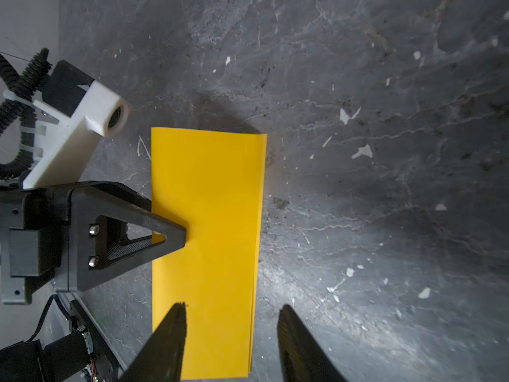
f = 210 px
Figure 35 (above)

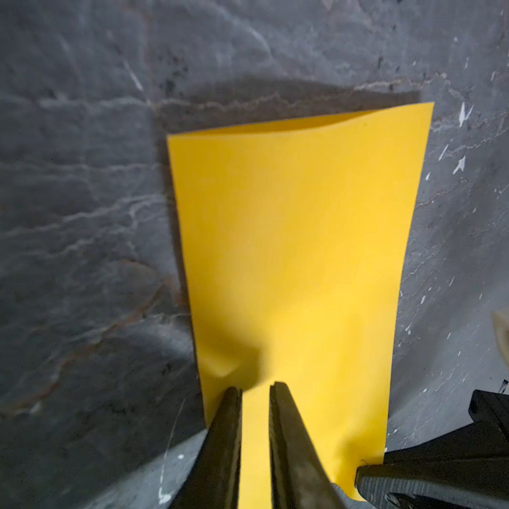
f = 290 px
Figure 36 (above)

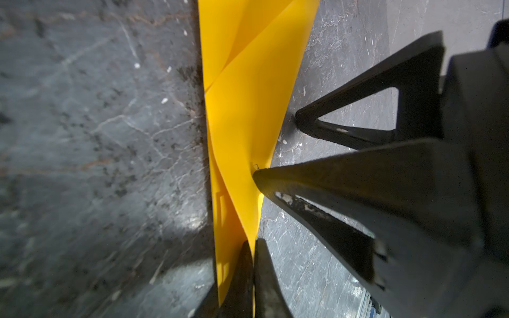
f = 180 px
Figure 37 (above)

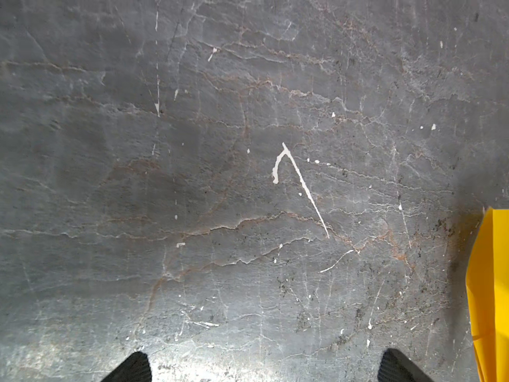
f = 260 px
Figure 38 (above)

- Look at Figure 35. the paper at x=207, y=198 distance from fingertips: 4 inches.
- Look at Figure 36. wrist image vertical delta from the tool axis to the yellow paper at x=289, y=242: 2 inches up.
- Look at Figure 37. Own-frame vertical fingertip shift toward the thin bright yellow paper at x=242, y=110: Up.
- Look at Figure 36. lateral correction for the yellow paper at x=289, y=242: Right.
